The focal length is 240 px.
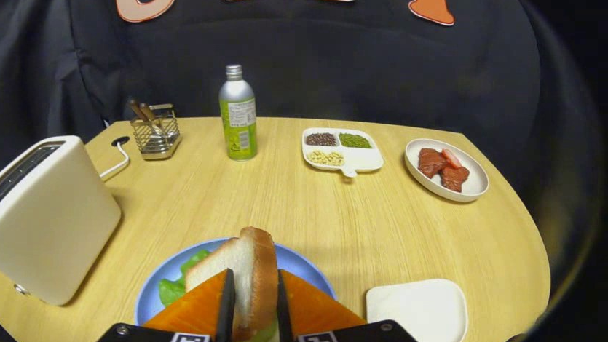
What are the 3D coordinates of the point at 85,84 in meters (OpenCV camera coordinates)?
(-0.830, -0.416, 0.582)

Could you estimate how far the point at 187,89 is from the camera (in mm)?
677

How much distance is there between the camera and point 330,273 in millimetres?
258

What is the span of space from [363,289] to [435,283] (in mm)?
100

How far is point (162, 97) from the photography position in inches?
28.02

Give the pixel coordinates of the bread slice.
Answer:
[248, 272]

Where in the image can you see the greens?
(175, 283)

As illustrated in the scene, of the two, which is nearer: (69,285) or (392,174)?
(69,285)

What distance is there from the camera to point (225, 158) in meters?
0.450

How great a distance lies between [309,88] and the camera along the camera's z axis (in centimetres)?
64.9

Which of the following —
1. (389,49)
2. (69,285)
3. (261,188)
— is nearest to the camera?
(69,285)

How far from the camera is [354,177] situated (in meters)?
0.426

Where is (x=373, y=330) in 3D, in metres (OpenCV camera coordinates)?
(0.030, 0.066, 0.067)

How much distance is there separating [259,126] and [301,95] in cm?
18.6

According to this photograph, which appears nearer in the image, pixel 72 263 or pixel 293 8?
pixel 72 263

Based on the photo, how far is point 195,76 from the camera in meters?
0.642

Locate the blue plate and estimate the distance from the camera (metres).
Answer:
(303, 268), 0.231 metres

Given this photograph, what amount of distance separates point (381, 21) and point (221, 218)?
66.7 cm

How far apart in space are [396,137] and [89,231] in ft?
2.150

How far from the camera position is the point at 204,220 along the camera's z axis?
0.307 m
